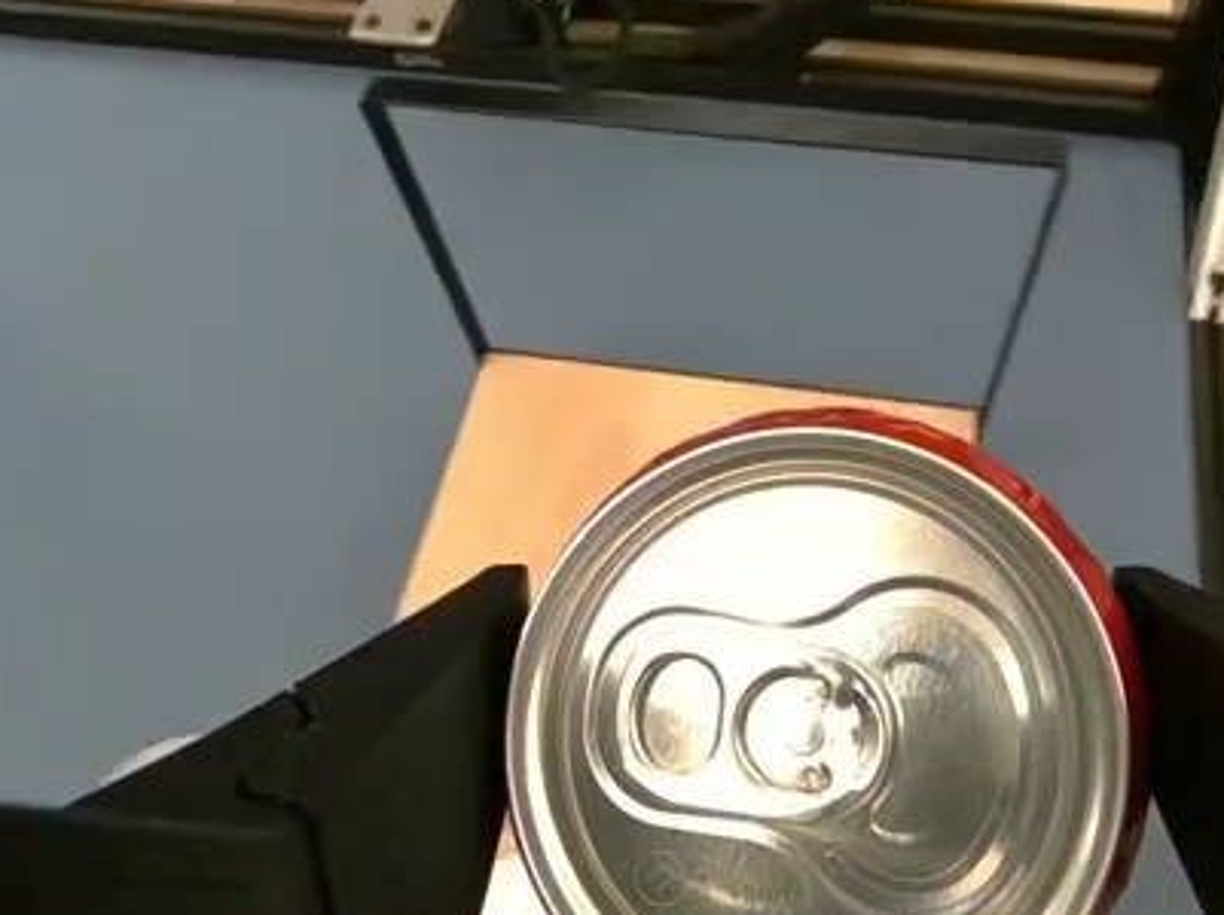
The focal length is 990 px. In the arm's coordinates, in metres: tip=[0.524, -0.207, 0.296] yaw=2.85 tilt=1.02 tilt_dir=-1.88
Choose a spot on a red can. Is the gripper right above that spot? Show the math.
Red can: at (813, 709)
Spot straight below the gripper: (823, 615)
Error right in the picture ≈ -0.003 m
Error up in the picture ≈ -0.017 m
Picture right, in the arm's axes = (cos(yaw), sin(yaw)) = (cos(2.85), sin(2.85)) = (-0.958, 0.287)
Picture up, in the arm's axes = (-sin(yaw), cos(yaw)) = (-0.287, -0.958)
Move = error right * picture right + error up * picture up = -0.003 * (-0.958, 0.287) + (-0.017) * (-0.287, -0.958) = (0.008, 0.015) m
Goal = tip + move = (0.524, -0.207) + (0.008, 0.015) = (0.532, -0.192) m
Length of the move = sqrt(0.008^2 + 0.015^2) = 0.017 m
Lined up (within 0.02 m)? 0.017 < 0.02, so yes
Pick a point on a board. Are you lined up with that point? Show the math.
Board: at (660, 407)
Spot straight below the gripper: (823, 615)
Error right in the picture ≈ -0.036 m
Error up in the picture ≈ 0.215 m
Picture right, in the arm's axes = (cos(yaw), sin(yaw)) = (cos(2.85), sin(2.85)) = (-0.958, 0.287)
Picture up, in the arm's axes = (-sin(yaw), cos(yaw)) = (-0.287, -0.958)
Move = error right * picture right + error up * picture up = -0.036 * (-0.958, 0.287) + 0.215 * (-0.287, -0.958) = (-0.027, -0.216) m
Goal = tip + move = (0.524, -0.207) + (-0.027, -0.216) = (0.497, -0.423) m
Length of the move = sqrt((-0.027)^2 + (-0.216)^2) = 0.218 m
Lined up (within 0.02 m)? 0.218 >= 0.02, so no
